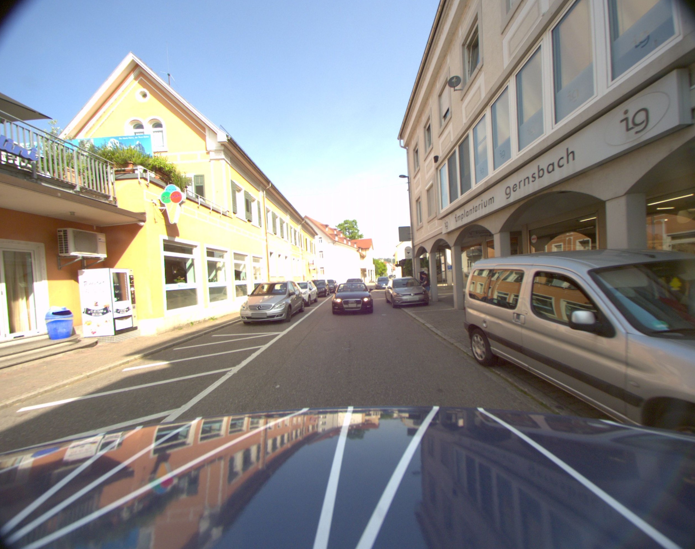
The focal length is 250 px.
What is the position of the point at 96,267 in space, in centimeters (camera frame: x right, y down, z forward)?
(-692, -19, 709)

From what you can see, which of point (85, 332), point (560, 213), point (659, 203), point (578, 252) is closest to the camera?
point (659, 203)

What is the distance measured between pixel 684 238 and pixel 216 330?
1823cm

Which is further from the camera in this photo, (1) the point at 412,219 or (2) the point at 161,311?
(1) the point at 412,219

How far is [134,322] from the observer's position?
24.9 ft

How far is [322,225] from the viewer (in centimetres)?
5416

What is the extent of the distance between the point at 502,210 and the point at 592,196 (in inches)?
89.1

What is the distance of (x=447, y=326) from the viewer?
791 centimetres

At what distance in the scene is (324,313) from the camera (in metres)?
12.1

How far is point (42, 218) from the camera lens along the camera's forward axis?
616 centimetres

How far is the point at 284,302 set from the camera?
375 inches

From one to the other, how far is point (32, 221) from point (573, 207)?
13865mm

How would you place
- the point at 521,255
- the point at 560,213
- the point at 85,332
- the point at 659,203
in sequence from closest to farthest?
the point at 659,203 < the point at 85,332 < the point at 560,213 < the point at 521,255

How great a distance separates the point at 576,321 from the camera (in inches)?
117

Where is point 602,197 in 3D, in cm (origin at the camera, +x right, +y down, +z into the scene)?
(409, -123, 401)

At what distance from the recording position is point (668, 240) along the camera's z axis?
389 inches

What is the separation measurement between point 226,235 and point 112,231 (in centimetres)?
485

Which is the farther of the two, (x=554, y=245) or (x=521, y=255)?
(x=521, y=255)

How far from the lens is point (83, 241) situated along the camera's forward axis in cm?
672

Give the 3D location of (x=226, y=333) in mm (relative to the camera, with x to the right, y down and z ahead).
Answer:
(-4203, 2046, 8767)

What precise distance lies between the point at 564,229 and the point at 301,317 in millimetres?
11313

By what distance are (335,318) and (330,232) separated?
4407cm

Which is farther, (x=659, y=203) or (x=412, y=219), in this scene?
(x=412, y=219)
